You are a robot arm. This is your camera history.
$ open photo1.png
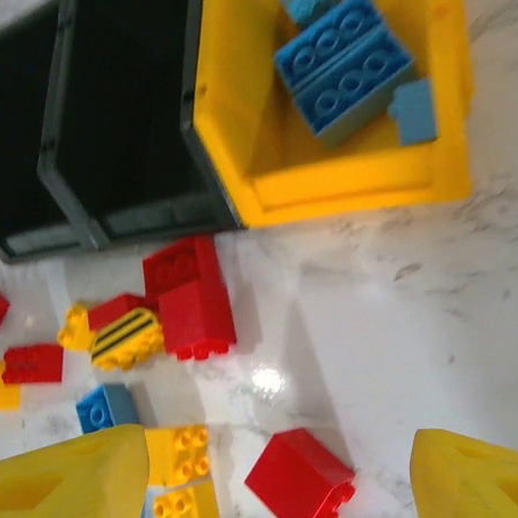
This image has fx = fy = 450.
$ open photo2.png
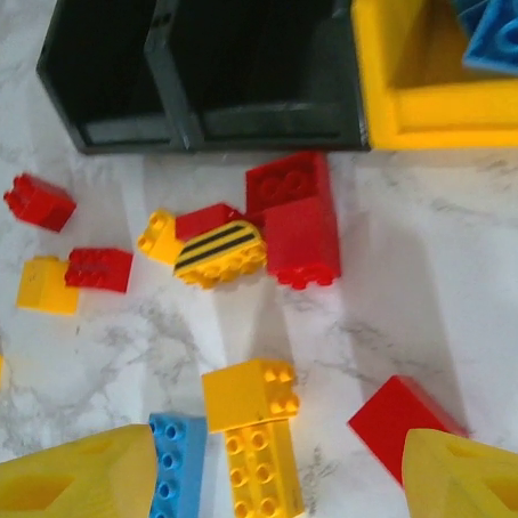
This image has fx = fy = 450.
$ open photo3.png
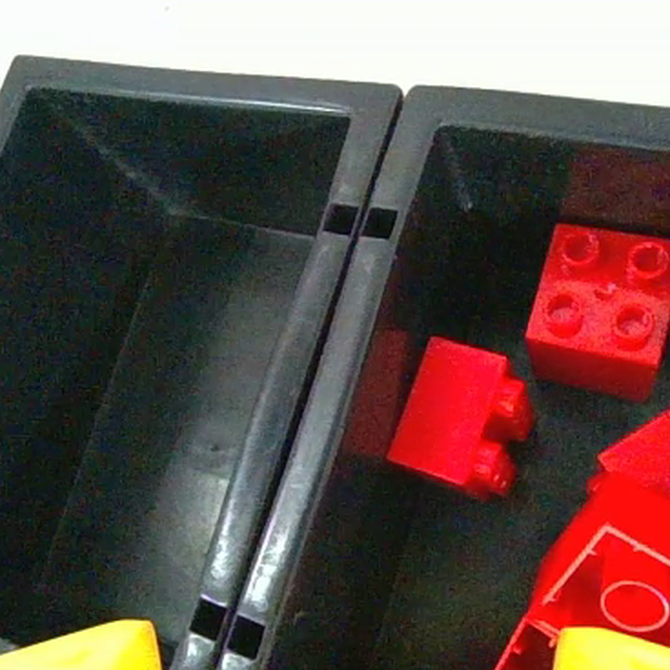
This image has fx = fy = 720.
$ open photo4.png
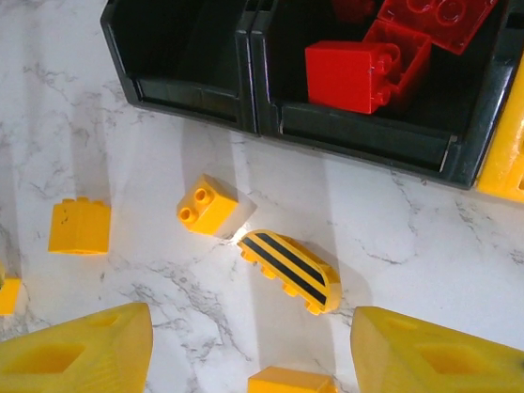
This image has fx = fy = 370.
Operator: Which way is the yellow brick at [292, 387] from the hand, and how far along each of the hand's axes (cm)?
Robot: Right by 2.1 cm, down by 10.3 cm, forward by 5.8 cm.
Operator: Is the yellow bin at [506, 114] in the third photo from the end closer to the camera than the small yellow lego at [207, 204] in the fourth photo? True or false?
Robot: True.
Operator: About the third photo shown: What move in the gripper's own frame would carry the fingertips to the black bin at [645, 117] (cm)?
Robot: Right by 5.6 cm, up by 6.1 cm, forward by 8.1 cm.
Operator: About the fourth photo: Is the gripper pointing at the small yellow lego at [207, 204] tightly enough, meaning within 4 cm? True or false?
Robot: False.
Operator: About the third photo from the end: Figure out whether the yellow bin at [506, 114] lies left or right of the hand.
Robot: Right.
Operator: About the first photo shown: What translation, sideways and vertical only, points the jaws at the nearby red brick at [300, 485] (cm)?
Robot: Right by 1.0 cm, down by 10.6 cm.
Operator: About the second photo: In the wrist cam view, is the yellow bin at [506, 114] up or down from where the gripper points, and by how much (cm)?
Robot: Up by 5.6 cm.
